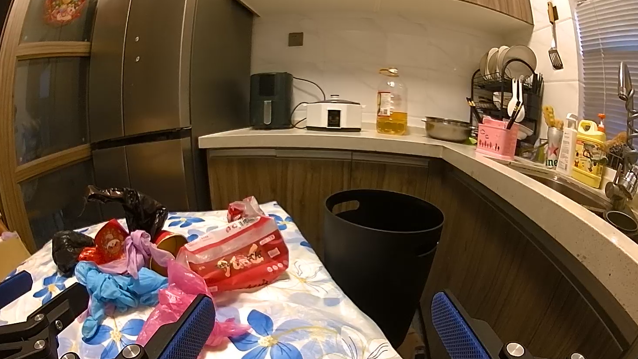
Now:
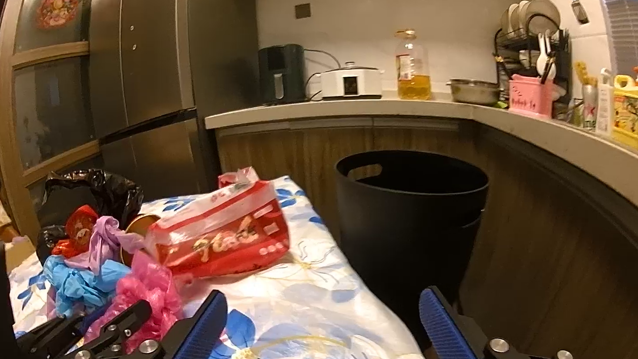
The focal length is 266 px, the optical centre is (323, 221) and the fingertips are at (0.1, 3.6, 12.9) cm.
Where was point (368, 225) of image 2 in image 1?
[349, 252]
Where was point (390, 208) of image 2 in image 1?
[366, 241]
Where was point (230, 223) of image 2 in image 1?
[241, 249]
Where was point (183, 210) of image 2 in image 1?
[204, 237]
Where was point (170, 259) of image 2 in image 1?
[201, 274]
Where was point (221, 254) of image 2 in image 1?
[239, 271]
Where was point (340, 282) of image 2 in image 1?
[329, 292]
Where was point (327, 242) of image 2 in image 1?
[316, 263]
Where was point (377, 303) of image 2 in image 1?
[356, 308]
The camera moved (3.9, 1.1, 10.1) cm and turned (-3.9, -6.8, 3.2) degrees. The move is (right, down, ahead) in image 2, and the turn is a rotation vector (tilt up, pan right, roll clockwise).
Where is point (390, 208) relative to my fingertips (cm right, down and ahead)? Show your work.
Match in image 1: (366, 241)
Lens distortion: too large to triangulate
Depth by eye ≈ 27.7 cm
Right of the camera = (x - centre x) · depth / focal length = (390 - 323) · 27.7 / 266 = 7.0 cm
Down from the camera = (y - centre y) · depth / focal length = (208 - 221) · 27.7 / 266 = -1.4 cm
From the fingertips = (right, down, depth) - fingertips = (7.0, -1.4, 27.7) - (0.1, 3.6, 12.9) = (6.9, -5.0, 14.8) cm
Is that point where the fingertips would close? no
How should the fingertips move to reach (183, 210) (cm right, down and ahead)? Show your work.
Match in image 1: (204, 237)
Lens distortion: too large to triangulate
Depth by eye ≈ 26.0 cm
Right of the camera ≈ -15.3 cm
Down from the camera ≈ -1.2 cm
From the fingertips = (right, down, depth) - fingertips = (-15.3, -1.2, 26.0) - (0.1, 3.6, 12.9) = (-15.4, -4.8, 13.1) cm
Is that point where the fingertips would close? no
